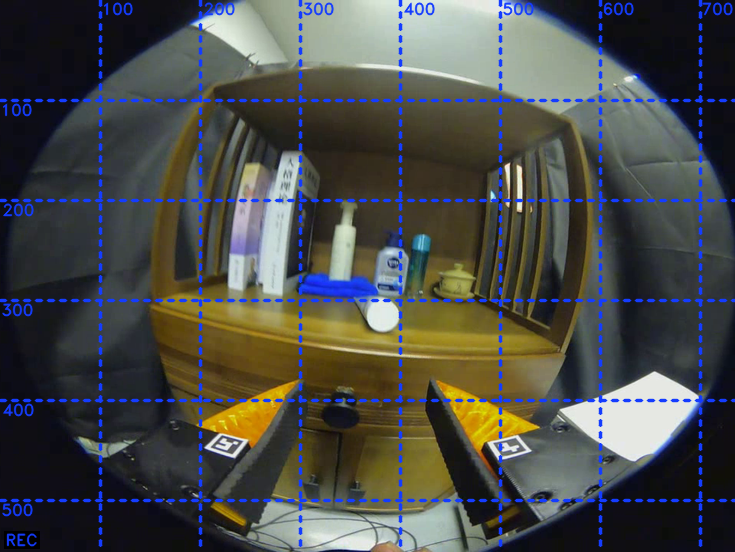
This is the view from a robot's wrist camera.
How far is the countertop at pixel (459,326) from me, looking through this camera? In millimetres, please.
313 mm
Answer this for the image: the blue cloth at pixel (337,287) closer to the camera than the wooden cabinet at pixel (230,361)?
No
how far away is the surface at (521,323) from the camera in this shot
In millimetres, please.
338 mm
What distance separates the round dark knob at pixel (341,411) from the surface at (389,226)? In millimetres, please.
470 mm
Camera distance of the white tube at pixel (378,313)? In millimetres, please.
270 mm
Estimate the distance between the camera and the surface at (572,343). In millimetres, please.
704 mm
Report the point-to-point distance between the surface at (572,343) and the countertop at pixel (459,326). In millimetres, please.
815 mm
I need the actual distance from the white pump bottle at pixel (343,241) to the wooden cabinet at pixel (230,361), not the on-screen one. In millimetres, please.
320 mm
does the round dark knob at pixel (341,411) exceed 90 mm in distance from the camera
Yes
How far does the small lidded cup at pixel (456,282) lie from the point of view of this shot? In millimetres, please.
481 mm
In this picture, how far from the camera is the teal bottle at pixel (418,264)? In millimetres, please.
482 mm
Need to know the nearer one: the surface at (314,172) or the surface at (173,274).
The surface at (173,274)
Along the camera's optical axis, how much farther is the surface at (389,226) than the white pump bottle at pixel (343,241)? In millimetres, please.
99 mm
